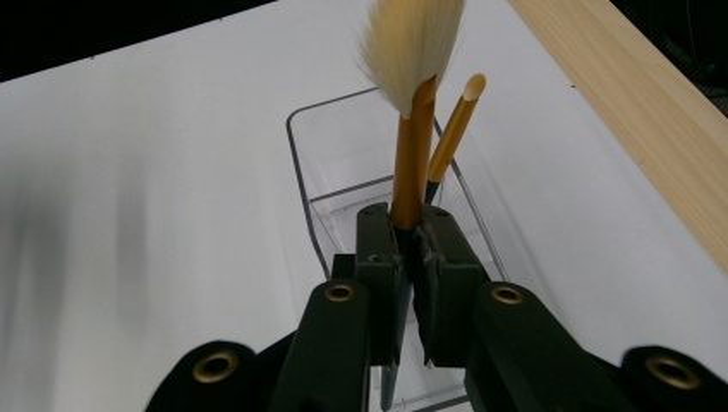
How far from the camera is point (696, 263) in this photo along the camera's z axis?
8.68 inches

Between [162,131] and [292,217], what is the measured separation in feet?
0.471

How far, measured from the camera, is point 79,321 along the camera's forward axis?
9.51 inches

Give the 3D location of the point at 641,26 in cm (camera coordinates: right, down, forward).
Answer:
(87.3, -56.4, 116.5)

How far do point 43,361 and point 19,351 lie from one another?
2.0 centimetres

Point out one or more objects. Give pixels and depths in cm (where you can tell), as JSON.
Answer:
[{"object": "holder", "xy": [301, 155]}, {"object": "held brush", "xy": [414, 146], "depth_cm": 8.8}]

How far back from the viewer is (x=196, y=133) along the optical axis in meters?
0.301

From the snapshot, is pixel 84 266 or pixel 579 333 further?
pixel 84 266

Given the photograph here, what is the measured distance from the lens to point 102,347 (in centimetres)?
23.2

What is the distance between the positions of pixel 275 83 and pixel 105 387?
24.6 centimetres

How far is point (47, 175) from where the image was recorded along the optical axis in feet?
0.976

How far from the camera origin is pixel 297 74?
0.317m

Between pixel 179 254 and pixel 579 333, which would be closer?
pixel 579 333

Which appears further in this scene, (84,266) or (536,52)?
(536,52)

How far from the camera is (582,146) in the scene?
26.1cm

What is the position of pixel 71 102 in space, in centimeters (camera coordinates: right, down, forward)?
(-26.0, -9.2, 33.0)

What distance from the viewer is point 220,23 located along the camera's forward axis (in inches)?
13.96
